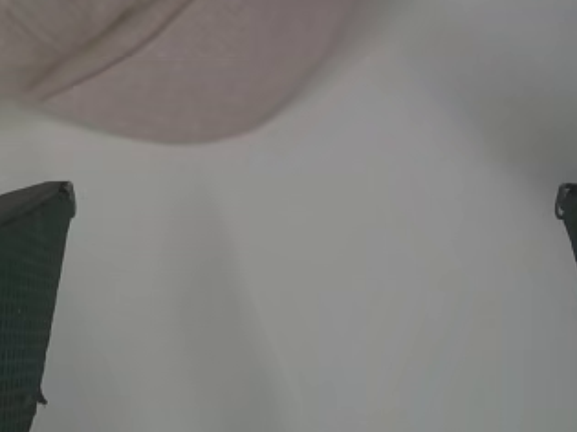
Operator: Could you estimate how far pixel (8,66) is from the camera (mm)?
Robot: 247
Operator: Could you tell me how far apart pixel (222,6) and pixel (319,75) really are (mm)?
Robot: 48
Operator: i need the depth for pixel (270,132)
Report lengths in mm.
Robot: 251
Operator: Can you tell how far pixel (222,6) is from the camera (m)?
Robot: 0.27
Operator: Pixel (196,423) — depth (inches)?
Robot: 8
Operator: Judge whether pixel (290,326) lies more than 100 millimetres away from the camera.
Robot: yes
